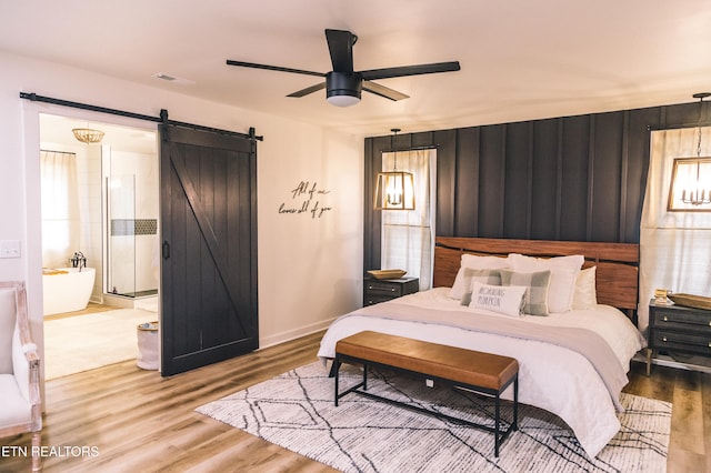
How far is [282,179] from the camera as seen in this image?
17.4 ft

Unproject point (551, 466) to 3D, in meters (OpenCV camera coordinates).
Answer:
(1.15, 1.35, 2.71)

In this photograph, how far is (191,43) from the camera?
3.00 meters

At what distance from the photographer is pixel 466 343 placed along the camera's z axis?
341cm

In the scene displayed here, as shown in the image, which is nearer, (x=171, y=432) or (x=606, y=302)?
(x=171, y=432)

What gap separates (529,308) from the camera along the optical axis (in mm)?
4086

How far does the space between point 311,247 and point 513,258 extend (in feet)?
7.84

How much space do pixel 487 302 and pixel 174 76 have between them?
10.7ft

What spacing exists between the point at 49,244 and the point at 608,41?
25.5ft

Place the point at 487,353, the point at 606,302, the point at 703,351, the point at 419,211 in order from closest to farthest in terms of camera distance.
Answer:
1. the point at 487,353
2. the point at 703,351
3. the point at 606,302
4. the point at 419,211

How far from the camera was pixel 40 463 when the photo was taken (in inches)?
102

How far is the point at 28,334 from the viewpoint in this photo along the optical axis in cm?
290

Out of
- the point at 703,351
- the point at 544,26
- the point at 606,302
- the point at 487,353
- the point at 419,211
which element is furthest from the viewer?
the point at 419,211

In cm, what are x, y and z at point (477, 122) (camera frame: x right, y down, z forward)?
(141, -132, 536)

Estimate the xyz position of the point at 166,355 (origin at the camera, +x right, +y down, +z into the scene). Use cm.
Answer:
(-170, 107, 415)

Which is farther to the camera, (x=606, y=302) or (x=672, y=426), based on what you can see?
(x=606, y=302)

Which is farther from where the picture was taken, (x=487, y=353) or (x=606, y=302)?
(x=606, y=302)

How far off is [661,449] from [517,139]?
11.1 ft

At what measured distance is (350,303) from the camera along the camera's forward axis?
6.51 meters

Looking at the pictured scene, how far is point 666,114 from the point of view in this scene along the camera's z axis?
14.6 ft

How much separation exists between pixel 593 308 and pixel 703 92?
83.8 inches

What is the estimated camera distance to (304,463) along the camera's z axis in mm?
2732

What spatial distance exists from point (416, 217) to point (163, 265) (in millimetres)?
3155
